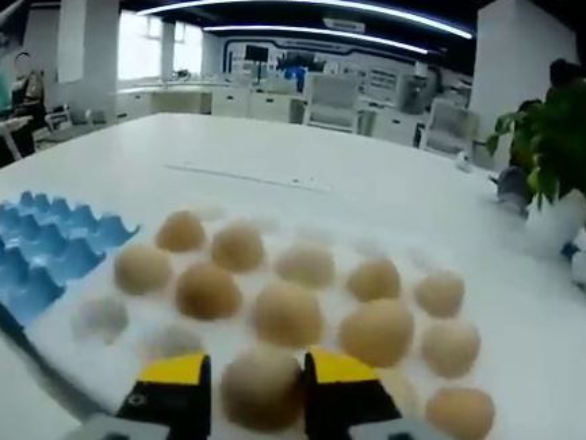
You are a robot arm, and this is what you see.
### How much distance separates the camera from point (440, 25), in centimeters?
I'd estimate 362.4 centimeters.

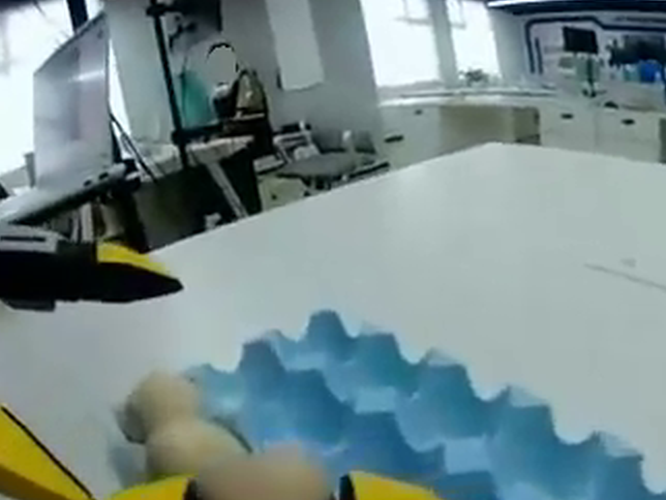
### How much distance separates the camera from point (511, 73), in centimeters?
I'd estimate 599.3 centimeters.

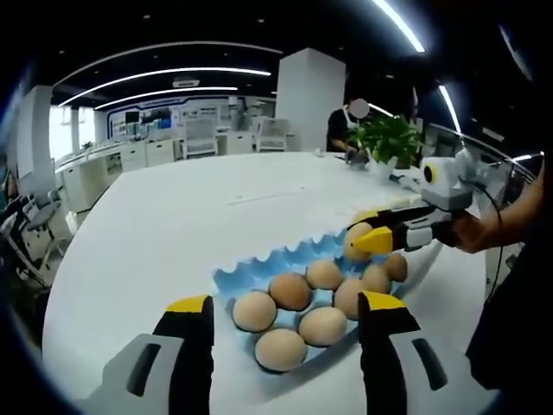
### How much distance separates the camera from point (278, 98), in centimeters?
I'd estimate 348.0 centimeters.

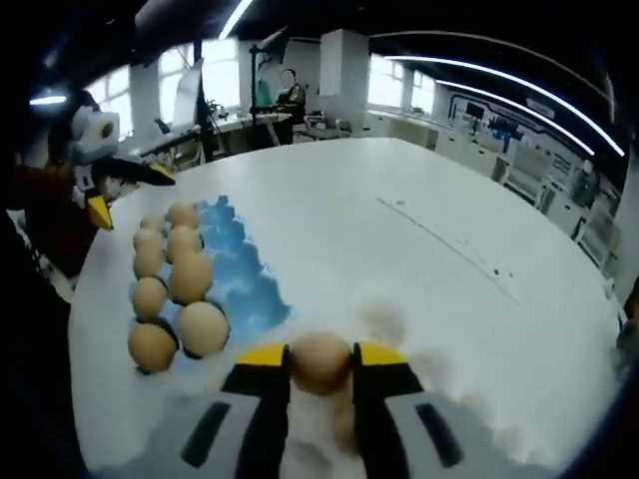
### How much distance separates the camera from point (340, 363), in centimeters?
I'd estimate 10.2 centimeters.

